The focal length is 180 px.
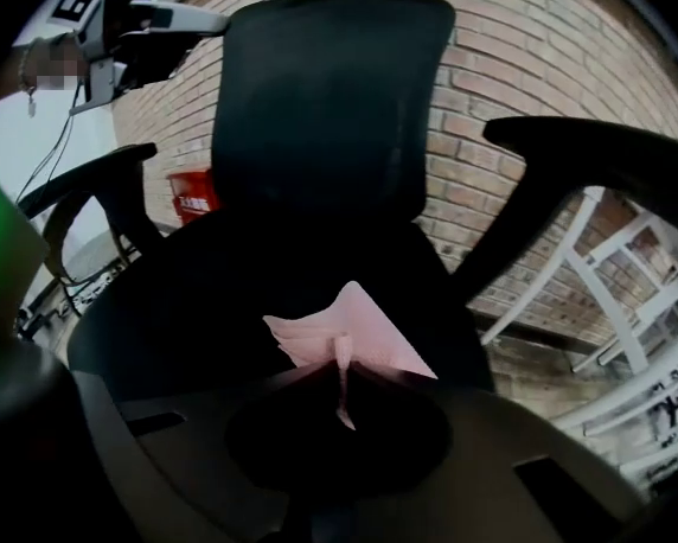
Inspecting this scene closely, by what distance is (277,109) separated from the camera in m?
0.288

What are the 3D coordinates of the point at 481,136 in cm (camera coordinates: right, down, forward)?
(38.1, -36.2, 33.1)

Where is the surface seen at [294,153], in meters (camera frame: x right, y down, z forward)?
(-0.092, -0.242, 0.324)

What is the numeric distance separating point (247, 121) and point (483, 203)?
0.658m

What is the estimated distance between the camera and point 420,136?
263 millimetres

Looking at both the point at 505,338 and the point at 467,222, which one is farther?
the point at 505,338

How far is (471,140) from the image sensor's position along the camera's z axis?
0.350 meters

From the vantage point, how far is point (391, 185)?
330 mm

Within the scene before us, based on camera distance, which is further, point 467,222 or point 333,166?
point 467,222

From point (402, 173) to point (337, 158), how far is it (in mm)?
131

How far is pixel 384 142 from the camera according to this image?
286 mm

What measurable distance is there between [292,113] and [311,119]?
4.5cm

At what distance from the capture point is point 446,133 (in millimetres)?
366

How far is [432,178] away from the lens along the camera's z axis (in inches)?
17.85

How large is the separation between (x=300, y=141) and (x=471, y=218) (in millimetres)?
527

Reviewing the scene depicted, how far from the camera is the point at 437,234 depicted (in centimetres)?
54.7

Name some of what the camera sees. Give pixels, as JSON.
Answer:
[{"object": "backrest", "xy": [330, 96]}, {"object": "cloth", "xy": [343, 338]}, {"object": "seat", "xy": [235, 286]}]

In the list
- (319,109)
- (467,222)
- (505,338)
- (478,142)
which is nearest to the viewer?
(319,109)
